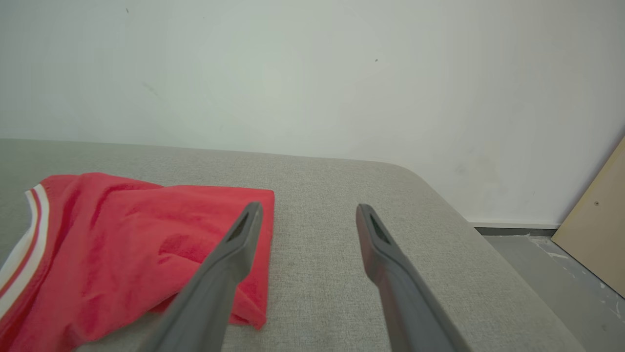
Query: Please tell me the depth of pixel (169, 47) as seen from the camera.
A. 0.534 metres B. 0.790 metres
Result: A
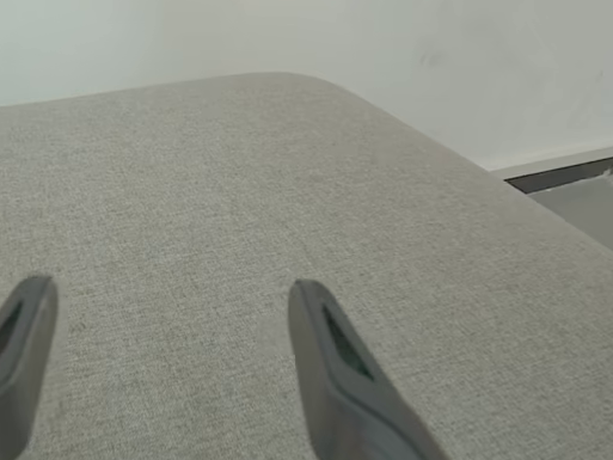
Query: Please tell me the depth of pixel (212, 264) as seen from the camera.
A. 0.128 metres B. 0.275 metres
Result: B
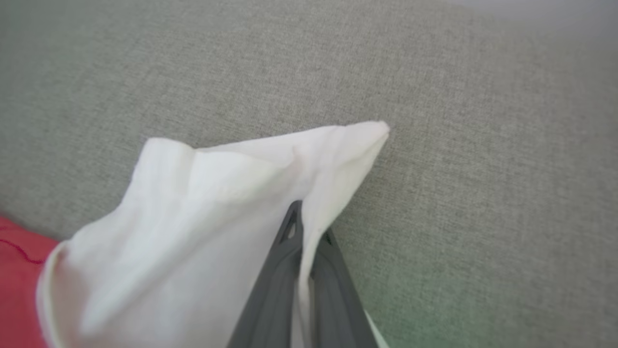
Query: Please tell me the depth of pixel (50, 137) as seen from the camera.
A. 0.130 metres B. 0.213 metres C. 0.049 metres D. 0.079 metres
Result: A
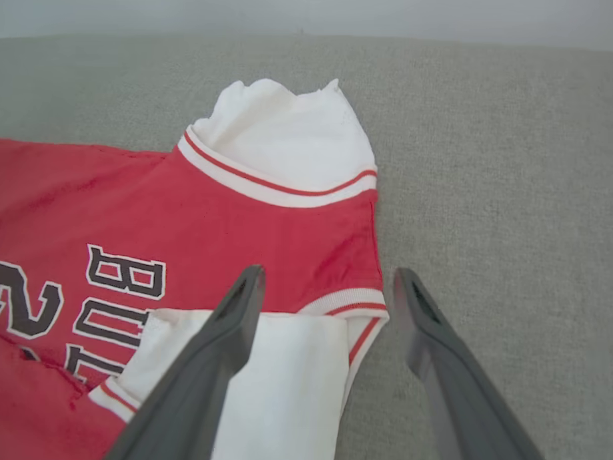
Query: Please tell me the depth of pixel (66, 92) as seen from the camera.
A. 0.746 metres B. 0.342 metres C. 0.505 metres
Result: B
